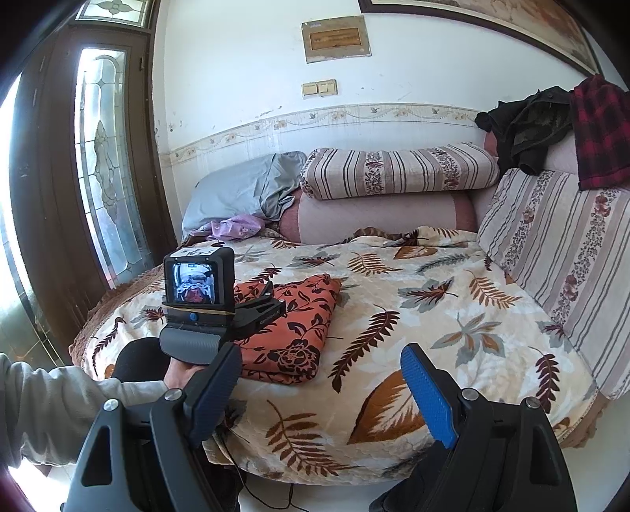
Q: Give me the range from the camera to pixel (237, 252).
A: Pixel (237, 252) sits about 0.886 metres away.
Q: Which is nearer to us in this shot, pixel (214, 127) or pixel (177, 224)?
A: Pixel (214, 127) is closer.
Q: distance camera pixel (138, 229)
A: 1.071 metres or so.
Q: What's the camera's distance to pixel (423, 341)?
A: Approximately 0.397 metres.
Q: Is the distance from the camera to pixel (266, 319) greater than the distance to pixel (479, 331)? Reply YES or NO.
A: NO
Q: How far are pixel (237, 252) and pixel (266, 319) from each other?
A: That's roughly 0.673 metres.
